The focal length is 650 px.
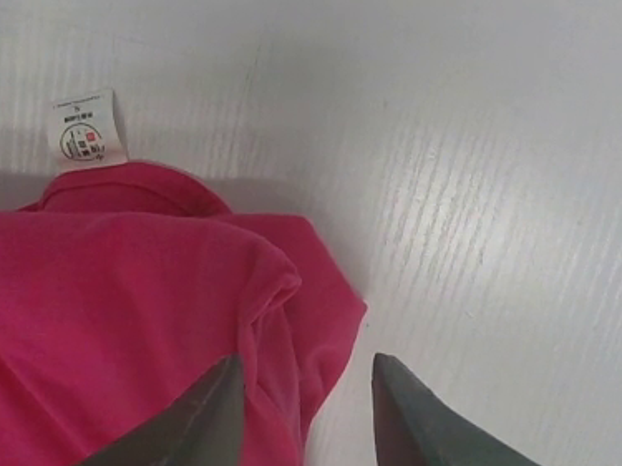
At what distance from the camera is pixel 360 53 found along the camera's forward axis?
0.781 ft

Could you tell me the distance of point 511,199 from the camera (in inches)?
9.76

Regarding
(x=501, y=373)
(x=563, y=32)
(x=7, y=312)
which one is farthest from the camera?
(x=501, y=373)

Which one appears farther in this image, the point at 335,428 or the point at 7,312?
the point at 335,428

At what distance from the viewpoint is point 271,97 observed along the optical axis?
242 millimetres

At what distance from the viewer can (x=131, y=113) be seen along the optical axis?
24.4 cm

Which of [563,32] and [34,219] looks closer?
[34,219]

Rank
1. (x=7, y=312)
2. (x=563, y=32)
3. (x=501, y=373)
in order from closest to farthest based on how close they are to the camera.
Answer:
(x=7, y=312) < (x=563, y=32) < (x=501, y=373)

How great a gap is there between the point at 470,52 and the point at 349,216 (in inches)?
2.88

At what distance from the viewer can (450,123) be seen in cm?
24.2

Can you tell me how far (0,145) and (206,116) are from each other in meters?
0.08

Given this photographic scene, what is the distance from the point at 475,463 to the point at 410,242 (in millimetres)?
172

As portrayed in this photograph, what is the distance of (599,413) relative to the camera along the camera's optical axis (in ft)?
0.88

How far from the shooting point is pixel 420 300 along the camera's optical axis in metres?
0.26

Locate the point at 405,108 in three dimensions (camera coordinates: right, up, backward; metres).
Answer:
(0.035, 0.045, -0.242)

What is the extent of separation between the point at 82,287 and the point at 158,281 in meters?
0.02

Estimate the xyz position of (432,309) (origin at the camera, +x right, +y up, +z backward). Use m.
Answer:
(0.049, -0.031, -0.258)

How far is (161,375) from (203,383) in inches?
3.24

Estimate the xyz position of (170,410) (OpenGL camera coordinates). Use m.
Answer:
(-0.023, -0.029, -0.103)

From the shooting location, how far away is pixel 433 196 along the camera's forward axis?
0.25m

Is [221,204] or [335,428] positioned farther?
[335,428]

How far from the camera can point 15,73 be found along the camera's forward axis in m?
0.24

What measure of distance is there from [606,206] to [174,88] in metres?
0.17
